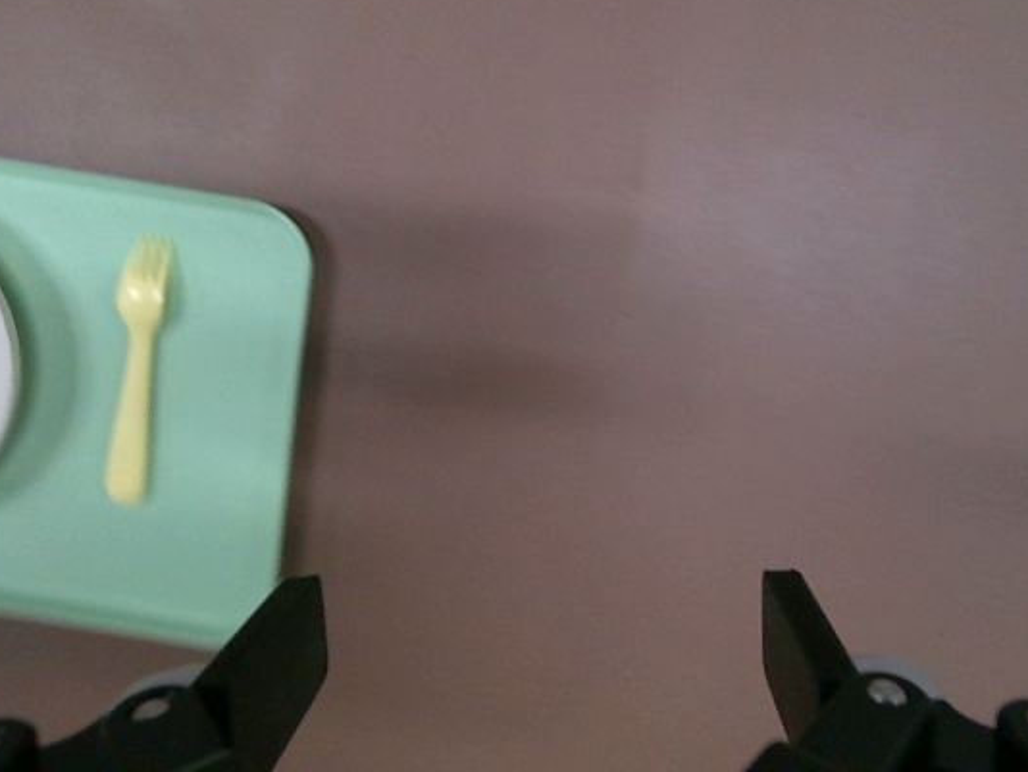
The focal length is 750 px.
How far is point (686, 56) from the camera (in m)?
0.402
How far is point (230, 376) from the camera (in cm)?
43.0
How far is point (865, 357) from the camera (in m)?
0.417
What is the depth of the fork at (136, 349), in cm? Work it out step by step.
Actual size ≈ 16.0 cm
Edges: (120, 502), (149, 236)
Apparent size = √((149 − 120)² + (502 − 236)²) = 268 px
Distance from the camera = focal length × actual size ÷ apparent size = 750 × 16.0 ÷ 268 = 44.8 cm
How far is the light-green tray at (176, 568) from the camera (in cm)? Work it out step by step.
Actual size ≈ 27.2 cm
Edges: (97, 629), (146, 185)
Apparent size = √((146 − 97)² + (629 − 185)²) = 447 px
Distance from the camera = focal length × actual size ÷ apparent size = 750 × 27.2 ÷ 447 = 45.6 cm
